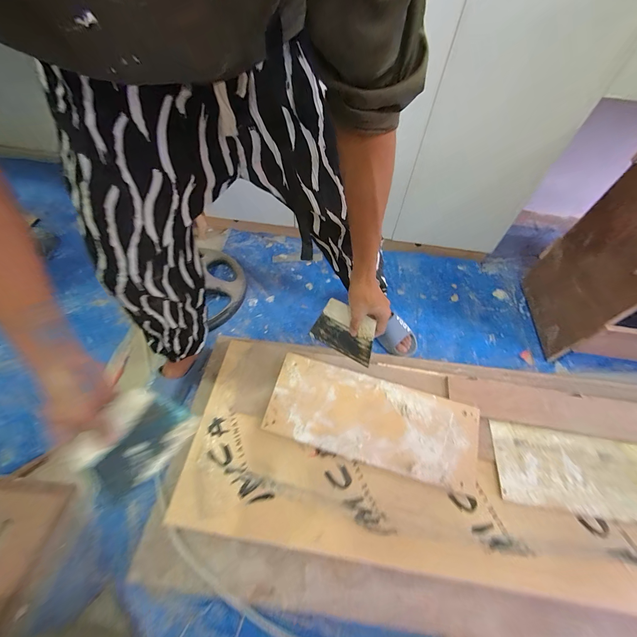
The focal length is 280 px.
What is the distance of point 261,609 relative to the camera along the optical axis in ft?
1.959

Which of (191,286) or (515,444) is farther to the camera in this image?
(515,444)

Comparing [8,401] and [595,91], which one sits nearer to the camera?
[595,91]

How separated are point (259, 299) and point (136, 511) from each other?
0.715 metres

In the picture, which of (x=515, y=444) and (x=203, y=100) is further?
(x=515, y=444)

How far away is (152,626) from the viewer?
0.583 metres

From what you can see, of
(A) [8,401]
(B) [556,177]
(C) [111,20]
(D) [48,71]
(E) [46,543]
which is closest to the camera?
(C) [111,20]

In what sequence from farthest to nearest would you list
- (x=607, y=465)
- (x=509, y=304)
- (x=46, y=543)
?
1. (x=509, y=304)
2. (x=607, y=465)
3. (x=46, y=543)

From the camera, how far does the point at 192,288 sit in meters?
0.682

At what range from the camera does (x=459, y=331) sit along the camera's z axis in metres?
1.065

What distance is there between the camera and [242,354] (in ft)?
2.852

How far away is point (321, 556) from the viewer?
2.063 ft

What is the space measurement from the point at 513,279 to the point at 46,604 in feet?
5.664

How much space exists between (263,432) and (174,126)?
67.4 centimetres

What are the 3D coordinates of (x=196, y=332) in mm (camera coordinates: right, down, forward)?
(-350, 40, 813)

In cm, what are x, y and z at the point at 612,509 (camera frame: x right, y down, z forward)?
(70.7, 45.9, 68.5)

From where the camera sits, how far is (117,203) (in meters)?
0.439

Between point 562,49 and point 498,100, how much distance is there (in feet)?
0.514

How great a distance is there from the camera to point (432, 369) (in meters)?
0.890

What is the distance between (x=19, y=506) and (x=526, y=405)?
4.150ft

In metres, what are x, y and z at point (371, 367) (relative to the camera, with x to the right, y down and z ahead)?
(0.159, 0.146, 0.854)

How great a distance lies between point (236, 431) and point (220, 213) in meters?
0.779

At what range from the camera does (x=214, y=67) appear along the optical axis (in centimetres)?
25.6
